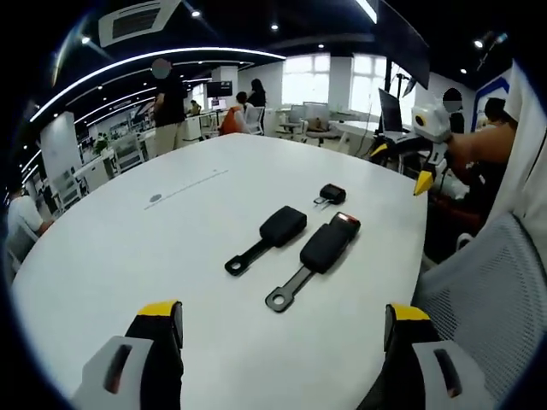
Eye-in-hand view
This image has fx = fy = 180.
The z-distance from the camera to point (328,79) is 407 cm.
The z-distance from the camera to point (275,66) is 452 cm.
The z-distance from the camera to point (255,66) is 476 cm.
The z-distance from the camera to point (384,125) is 69 cm.
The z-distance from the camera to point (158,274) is 22 cm.
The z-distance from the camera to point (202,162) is 61 cm.
